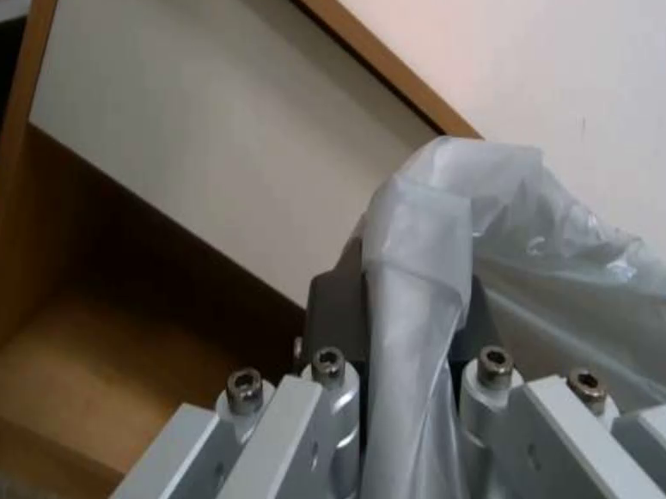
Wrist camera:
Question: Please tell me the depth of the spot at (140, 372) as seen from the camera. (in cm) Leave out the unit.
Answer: 49.0

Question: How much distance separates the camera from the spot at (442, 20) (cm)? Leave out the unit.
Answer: 56.0

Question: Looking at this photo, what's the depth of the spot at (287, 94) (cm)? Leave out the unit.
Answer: 27.4

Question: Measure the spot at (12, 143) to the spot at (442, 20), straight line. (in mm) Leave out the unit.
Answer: 487

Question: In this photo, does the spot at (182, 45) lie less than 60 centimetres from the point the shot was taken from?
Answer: yes

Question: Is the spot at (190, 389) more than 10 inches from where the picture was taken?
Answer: yes

